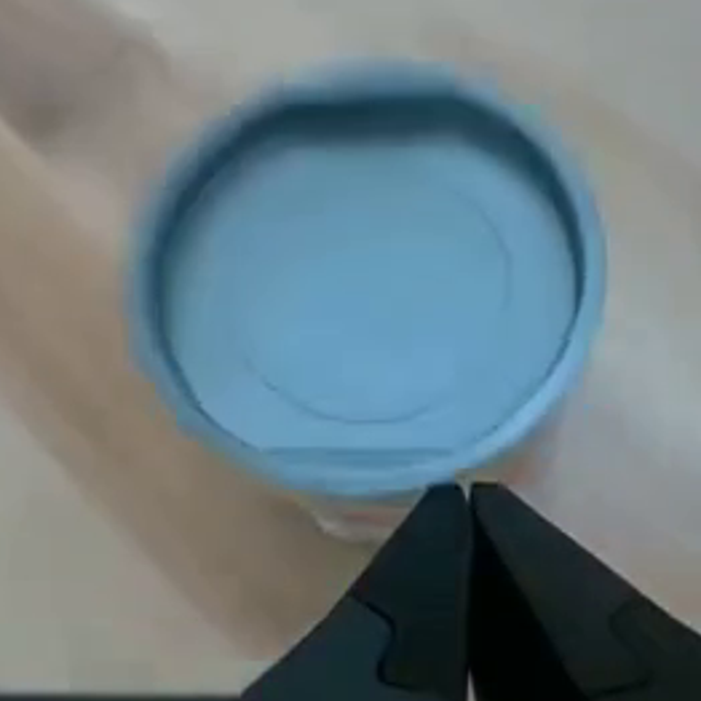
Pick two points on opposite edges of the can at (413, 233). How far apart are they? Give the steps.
True span ≈ 6.4 cm
Edge pixels: (246, 470), (507, 101)
Apparent span = √((507 − 246)² + (470 − 101)²) = 452 px
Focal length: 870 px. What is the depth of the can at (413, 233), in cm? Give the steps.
Distance = focal length × true span ÷ apparent span = 870 × 6.4 ÷ 452 = 12.3 cm
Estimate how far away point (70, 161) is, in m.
0.199
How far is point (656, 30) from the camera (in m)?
0.192
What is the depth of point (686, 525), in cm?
15.6
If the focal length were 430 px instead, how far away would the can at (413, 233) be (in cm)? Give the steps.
Distance = focal length × true span ÷ apparent span = 430 × 6.4 ÷ 452 = 6.1 cm
